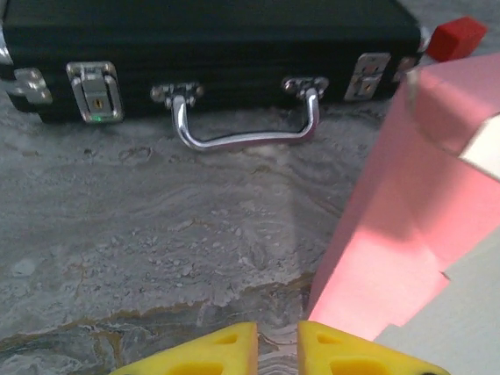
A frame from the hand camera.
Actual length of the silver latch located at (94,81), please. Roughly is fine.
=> It's about 4 cm long.
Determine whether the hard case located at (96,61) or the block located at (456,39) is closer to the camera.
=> The nearer one is the hard case.
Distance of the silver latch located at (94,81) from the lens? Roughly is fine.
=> It's 20 cm away.
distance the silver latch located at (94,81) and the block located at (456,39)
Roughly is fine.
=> Close to 34 cm.
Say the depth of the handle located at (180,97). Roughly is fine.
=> Around 22 cm.
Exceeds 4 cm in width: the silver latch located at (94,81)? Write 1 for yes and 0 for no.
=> 0
